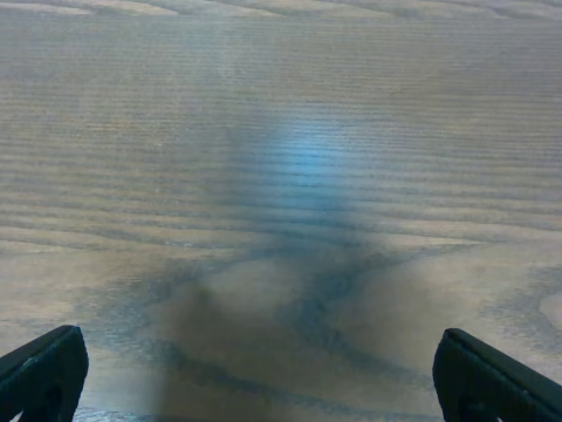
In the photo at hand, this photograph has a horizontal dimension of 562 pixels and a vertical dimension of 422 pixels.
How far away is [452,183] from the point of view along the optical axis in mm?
225

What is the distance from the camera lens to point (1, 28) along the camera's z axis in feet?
0.821

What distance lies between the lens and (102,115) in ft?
0.738

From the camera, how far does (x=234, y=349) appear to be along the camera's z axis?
0.573ft

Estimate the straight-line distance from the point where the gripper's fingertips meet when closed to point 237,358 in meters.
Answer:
0.086

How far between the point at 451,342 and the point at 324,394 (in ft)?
0.320

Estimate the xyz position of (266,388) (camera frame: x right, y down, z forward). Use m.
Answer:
(-0.007, 0.079, 0.169)

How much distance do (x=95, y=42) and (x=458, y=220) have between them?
25.7 centimetres

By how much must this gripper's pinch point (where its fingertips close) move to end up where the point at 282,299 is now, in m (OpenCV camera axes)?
(0.008, 0.010, 0.092)

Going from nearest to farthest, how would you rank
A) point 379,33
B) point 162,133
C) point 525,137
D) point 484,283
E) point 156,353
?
point 156,353 → point 484,283 → point 162,133 → point 525,137 → point 379,33

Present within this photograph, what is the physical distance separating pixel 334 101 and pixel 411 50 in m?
0.075

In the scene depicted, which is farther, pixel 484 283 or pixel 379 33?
pixel 379 33

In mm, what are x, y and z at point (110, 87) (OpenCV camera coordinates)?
(-109, -79, 235)

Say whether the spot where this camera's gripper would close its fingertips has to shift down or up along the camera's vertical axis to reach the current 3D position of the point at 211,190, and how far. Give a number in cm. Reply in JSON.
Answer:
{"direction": "up", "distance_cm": 4.5}

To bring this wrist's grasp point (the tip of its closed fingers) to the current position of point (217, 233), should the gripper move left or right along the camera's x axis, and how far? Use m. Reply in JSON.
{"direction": "left", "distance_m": 0.027}

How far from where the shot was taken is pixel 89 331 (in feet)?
0.564

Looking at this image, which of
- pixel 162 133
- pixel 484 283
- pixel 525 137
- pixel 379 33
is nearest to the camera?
pixel 484 283

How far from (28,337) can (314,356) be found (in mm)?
133

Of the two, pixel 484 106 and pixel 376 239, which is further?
pixel 484 106

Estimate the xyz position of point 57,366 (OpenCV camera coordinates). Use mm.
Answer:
(-50, 35, 81)

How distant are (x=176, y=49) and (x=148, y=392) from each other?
0.210 m

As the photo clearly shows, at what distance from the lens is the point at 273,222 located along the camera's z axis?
205mm

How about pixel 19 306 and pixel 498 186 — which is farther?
pixel 498 186

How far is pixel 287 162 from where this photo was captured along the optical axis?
22.2 centimetres

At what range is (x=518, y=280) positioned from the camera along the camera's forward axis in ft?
0.666

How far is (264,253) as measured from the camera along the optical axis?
19.6cm

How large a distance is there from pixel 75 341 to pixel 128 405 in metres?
0.090
